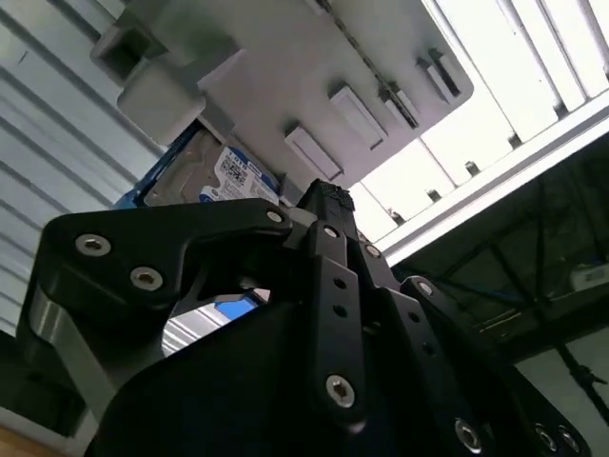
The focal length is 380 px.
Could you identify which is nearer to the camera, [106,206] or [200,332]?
[106,206]

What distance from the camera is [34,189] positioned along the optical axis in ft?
1.17

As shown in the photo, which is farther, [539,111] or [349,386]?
[539,111]

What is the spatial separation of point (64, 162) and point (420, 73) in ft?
1.03

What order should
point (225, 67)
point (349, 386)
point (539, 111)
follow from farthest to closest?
point (539, 111) → point (225, 67) → point (349, 386)

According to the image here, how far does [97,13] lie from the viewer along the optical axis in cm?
27.5

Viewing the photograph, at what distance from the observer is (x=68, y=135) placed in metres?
0.33

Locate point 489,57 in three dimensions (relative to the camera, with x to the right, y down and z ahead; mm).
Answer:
(143, -129, 285)

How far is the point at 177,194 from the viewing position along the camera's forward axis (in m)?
0.20

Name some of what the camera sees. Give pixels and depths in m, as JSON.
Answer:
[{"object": "disk", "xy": [224, 171], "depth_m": 0.260}, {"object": "fixture", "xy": [277, 77], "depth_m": 0.288}]

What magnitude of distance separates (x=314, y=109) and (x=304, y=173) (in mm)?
56

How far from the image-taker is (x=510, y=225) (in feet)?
4.28

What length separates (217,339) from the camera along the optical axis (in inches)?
2.83

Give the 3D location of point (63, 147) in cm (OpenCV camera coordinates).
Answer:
(-21.2, -7.1, 33.1)

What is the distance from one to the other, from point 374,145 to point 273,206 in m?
0.21

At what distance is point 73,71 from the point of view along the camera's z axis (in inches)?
11.69

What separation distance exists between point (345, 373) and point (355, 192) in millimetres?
294

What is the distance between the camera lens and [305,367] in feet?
0.21
